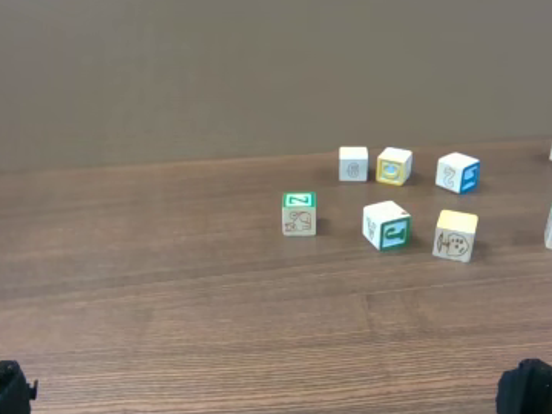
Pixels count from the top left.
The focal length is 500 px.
**Question:** How far does the hand need to go straight ahead to be even with the neighbour cube at (385, 216)?
**Answer:** About 0.312 m.

**Question:** How far does the hand need to go straight ahead to be even with the pale cube at (457, 224)?
**Answer:** About 0.292 m.

**Question:** Is the pale cube at (457, 224) on the left or right of the gripper as seen in the photo?
**Answer:** Right.

**Question:** Which way to the neighbour cube at (385, 216) from the tool tip, left or right?
**Answer:** Right.

